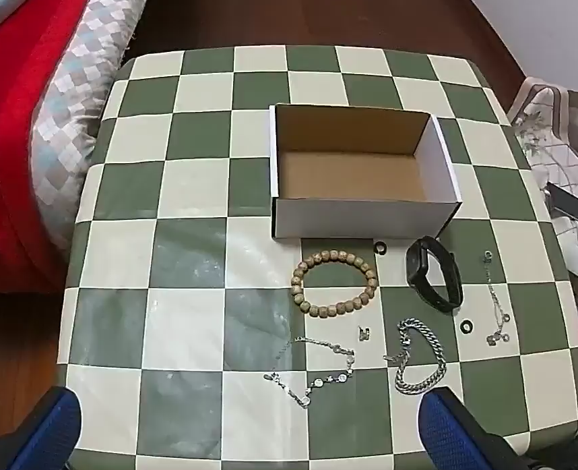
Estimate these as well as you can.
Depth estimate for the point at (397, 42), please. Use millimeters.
1307 millimeters
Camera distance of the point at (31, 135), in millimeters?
433 millimeters
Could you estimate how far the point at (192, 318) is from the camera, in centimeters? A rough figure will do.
36 centimeters
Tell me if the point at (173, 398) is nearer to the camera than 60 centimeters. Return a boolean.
True
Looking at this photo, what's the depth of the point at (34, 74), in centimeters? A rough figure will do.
47 centimeters
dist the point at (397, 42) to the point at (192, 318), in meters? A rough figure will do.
1.30 meters
